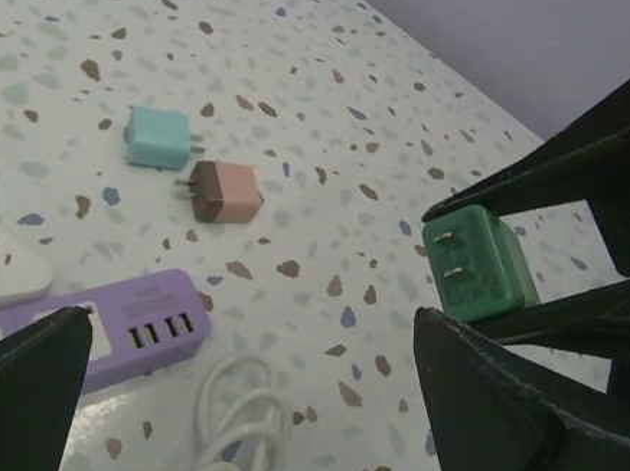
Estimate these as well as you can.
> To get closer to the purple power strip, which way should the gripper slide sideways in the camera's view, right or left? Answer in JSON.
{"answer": "left"}
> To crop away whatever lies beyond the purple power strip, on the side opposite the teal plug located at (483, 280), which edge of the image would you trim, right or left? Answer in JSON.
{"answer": "left"}
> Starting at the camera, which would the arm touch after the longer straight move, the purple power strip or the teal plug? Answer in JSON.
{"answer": "the purple power strip"}
